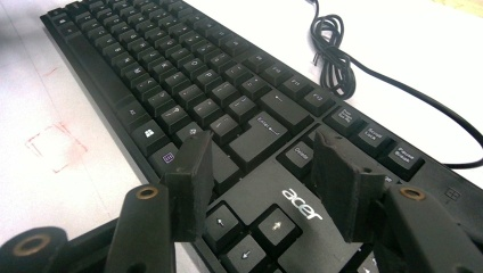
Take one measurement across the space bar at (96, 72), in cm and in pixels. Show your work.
True size ≈ 1.6 cm
Endpoints: (90, 77), (107, 65)
Size in the image = √((107 − 90)² + (77 − 65)²) = 21 px
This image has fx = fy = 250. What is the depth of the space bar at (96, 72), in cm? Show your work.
Distance from the camera = focal length × true size / size in the image = 250 × 1.6 / 21 = 19.0 cm
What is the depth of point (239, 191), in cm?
13.1
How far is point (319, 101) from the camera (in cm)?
16.0
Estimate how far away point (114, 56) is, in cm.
20.2
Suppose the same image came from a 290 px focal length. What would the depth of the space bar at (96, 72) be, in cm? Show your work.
Distance from the camera = focal length × true size / size in the image = 290 × 1.6 / 21 = 22.1 cm
